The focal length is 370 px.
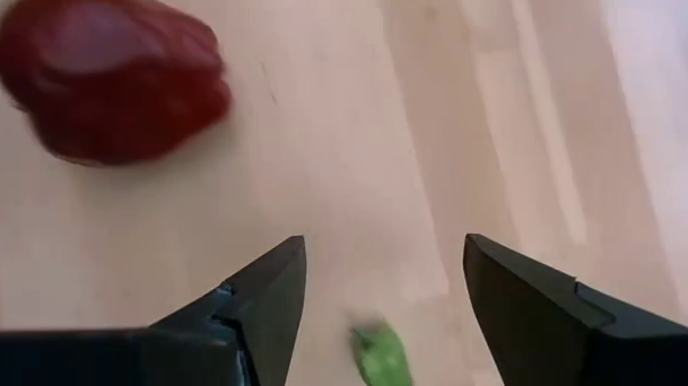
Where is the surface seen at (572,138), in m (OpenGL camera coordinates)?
(0.141, 0.034, -0.225)

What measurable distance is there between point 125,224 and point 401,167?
0.508ft

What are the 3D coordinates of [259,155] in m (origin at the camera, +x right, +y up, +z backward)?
(-0.047, 0.021, -0.205)

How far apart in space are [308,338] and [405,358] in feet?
0.17

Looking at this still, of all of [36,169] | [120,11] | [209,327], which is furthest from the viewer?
[36,169]

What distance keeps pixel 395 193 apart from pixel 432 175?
24 millimetres

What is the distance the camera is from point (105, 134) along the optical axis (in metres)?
0.14

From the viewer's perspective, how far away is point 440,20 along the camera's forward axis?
0.22m

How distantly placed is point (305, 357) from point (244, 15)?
0.20m

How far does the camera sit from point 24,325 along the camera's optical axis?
188mm

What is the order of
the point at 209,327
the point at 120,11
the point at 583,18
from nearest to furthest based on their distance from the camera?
the point at 209,327 → the point at 120,11 → the point at 583,18

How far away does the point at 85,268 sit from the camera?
193 millimetres

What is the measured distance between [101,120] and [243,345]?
12.0 cm

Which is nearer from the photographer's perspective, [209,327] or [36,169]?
[209,327]

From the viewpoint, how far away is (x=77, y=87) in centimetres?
13.1

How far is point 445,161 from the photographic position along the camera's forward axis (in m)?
0.22

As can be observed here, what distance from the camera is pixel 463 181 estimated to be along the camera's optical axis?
217 millimetres

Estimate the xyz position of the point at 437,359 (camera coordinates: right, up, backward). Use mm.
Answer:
(54, -96, -210)

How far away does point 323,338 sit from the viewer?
0.20 metres

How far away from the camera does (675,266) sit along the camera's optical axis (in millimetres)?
228

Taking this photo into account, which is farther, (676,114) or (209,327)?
(676,114)

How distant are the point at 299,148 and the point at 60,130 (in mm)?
108

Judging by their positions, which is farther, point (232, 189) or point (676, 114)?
point (676, 114)
